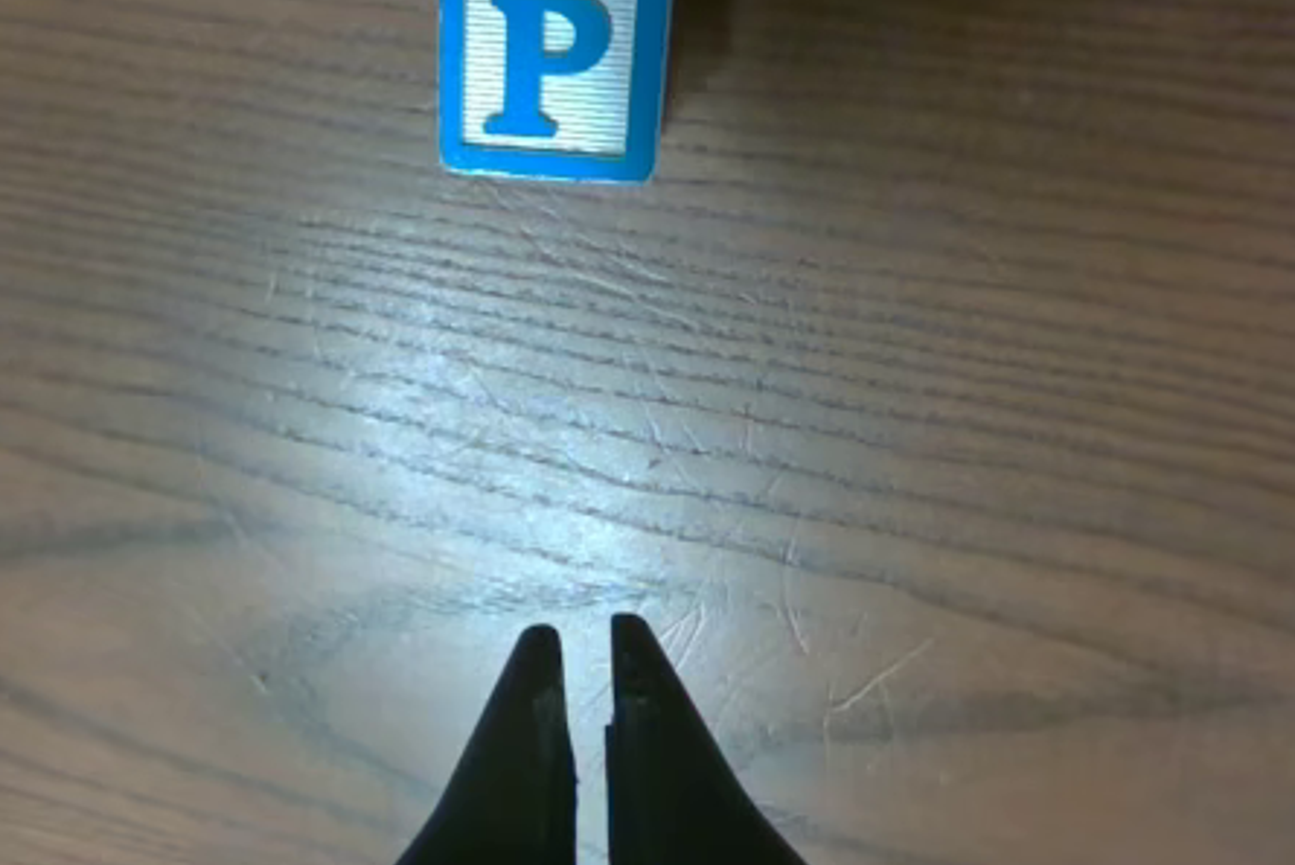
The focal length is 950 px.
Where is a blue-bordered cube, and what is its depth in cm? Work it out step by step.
Position in the image: (551, 10)
Endpoints: (440, 54), (663, 68)
Size in the image = √((663 − 440)² + (68 − 54)²) = 223 px
True size ≈ 2.9 cm
Distance from the camera = focal length × true size ÷ size in the image = 950 × 2.9 ÷ 223 = 12.4 cm
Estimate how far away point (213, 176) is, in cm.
16.8
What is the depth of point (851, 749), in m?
0.194
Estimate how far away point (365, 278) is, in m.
0.171
